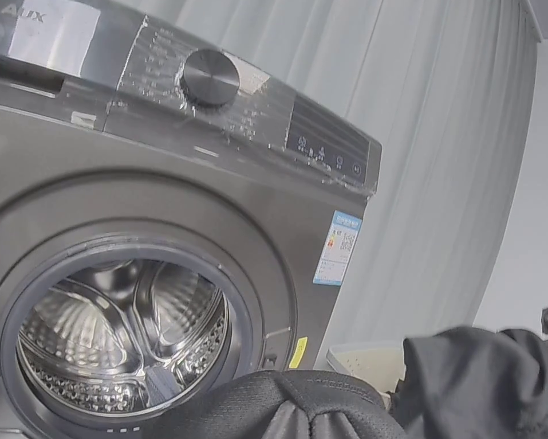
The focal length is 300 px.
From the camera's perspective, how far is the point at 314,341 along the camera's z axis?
464mm

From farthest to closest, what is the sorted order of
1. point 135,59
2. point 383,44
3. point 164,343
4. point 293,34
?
point 383,44 > point 293,34 > point 164,343 > point 135,59

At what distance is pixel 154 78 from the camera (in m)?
0.26

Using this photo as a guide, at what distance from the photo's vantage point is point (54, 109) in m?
0.23

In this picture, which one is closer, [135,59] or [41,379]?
[135,59]

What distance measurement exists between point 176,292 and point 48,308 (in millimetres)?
270

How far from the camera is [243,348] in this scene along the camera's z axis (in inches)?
15.56

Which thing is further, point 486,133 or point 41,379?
point 486,133

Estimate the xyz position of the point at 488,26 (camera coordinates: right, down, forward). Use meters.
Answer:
(1.243, -1.197, 1.337)

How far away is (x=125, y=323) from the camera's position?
1.902 feet

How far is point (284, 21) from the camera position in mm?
794

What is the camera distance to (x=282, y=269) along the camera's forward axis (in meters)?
0.40

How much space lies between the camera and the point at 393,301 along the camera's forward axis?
4.259ft

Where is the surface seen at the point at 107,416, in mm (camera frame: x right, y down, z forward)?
(-265, 295, 370)

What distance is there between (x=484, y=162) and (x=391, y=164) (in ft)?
3.01

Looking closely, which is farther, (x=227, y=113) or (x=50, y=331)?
(x=50, y=331)

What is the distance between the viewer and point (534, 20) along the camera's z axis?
174.8cm

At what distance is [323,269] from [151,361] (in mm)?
483

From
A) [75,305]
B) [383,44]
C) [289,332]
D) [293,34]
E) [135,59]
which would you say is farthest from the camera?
[383,44]

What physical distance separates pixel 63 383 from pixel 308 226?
1.500 ft

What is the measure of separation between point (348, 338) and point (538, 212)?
6.240ft

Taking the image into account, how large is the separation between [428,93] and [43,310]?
1.46m

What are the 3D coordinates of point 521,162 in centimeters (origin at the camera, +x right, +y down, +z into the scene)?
(197.5, -50.5, 191.1)
